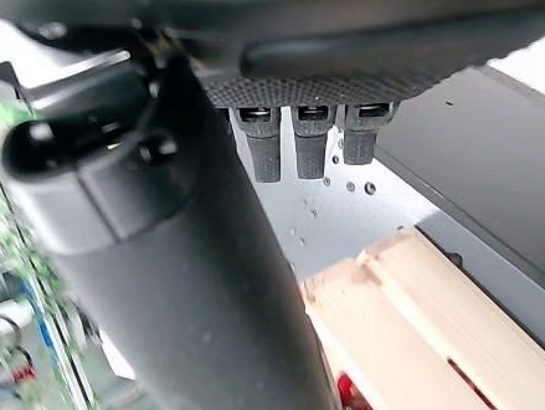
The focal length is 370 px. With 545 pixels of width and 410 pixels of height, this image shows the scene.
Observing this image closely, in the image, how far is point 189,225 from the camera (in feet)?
0.216

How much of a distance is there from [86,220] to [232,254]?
27 millimetres

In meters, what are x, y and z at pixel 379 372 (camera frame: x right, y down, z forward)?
(0.072, 0.113, 0.252)

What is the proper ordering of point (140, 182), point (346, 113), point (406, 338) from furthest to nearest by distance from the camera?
point (406, 338) → point (346, 113) → point (140, 182)

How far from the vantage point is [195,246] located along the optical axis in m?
0.068

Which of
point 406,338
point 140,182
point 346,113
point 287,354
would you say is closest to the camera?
point 140,182

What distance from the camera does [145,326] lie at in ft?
0.235

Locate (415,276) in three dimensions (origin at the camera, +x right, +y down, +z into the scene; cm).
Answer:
(11.6, 5.8, 30.8)

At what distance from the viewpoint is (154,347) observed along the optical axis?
7.4 centimetres

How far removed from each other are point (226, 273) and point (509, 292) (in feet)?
0.959

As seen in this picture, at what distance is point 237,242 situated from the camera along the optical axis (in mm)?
73

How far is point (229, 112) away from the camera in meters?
0.114

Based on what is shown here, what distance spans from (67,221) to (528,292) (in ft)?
1.089

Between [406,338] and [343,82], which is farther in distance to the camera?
[406,338]

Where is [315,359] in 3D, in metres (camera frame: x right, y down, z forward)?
(0.011, 0.040, 0.096)

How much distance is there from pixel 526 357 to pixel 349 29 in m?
0.307

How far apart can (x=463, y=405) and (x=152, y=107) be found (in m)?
0.281

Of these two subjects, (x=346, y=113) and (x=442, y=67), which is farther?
(x=346, y=113)

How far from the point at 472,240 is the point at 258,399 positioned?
0.967ft

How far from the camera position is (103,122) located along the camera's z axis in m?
0.059

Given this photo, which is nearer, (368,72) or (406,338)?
(368,72)

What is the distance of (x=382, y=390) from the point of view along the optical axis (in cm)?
24.3

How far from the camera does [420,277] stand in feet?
1.007
